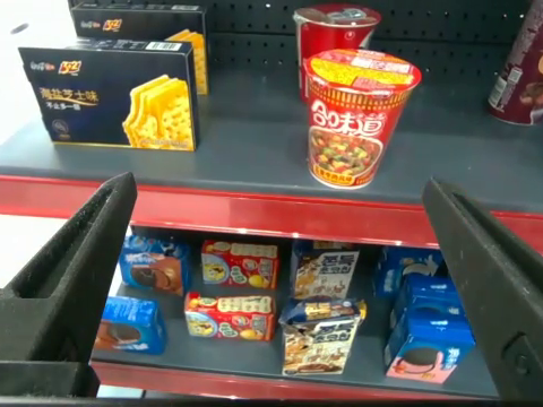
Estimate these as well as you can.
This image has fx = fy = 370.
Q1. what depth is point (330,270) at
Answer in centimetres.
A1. 63.1 centimetres

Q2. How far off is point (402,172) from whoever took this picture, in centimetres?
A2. 36.9 centimetres

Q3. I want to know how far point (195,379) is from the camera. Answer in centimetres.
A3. 58.9 centimetres

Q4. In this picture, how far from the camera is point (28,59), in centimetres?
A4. 33.3 centimetres

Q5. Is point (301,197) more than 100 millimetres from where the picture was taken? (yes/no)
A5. yes

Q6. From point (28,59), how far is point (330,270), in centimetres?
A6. 50.6 centimetres

